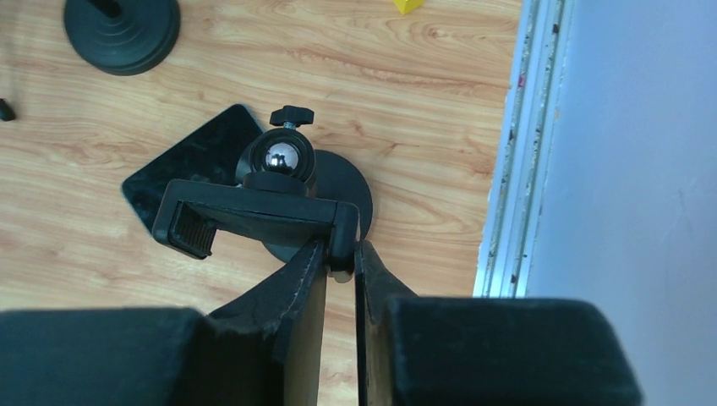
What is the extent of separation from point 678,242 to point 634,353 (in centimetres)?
7.9

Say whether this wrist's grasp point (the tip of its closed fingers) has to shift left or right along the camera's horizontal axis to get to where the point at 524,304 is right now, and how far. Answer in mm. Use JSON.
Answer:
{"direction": "right", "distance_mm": 22}

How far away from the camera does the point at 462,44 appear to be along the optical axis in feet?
1.20

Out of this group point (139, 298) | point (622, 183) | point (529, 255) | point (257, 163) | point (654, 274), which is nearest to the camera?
point (257, 163)

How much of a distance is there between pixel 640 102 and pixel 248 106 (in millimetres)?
337

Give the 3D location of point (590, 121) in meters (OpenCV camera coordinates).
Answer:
(0.217, -0.073, 0.332)

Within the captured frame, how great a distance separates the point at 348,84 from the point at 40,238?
34.2cm

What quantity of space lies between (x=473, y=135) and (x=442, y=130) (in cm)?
3.1

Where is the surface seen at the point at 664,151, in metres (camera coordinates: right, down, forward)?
(0.210, -0.033, 0.244)

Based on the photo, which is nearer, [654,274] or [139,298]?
[654,274]

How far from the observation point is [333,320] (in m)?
0.35

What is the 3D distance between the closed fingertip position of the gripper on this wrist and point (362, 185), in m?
0.20

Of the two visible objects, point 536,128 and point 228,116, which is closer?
point 228,116

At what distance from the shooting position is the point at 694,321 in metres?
0.20

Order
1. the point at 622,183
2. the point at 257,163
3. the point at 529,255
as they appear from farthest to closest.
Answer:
the point at 529,255, the point at 622,183, the point at 257,163

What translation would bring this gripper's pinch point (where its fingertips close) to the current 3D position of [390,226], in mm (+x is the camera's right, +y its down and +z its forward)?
(40, 7, 204)

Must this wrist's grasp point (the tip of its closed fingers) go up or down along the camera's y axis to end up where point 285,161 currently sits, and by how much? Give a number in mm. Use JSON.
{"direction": "up", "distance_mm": 34}

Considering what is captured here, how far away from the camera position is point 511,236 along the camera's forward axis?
1.248 feet

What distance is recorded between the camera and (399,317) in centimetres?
3.3

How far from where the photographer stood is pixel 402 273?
35.0 cm

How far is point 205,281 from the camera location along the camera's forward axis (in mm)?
351

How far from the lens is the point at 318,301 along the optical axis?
113mm

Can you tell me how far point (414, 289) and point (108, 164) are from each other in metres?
0.33

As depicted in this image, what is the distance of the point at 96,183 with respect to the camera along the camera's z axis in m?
0.36

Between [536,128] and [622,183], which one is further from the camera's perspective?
[536,128]

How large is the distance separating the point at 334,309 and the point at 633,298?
0.778ft

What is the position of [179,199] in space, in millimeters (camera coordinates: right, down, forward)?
(-64, -1, 131)
